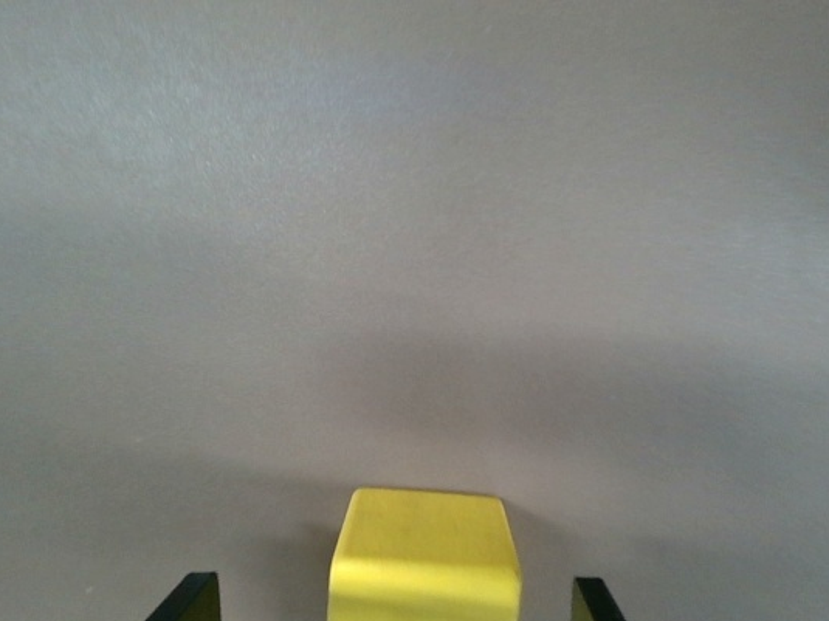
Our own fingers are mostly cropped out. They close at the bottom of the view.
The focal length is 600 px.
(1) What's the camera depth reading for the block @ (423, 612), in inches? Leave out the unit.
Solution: 6.1
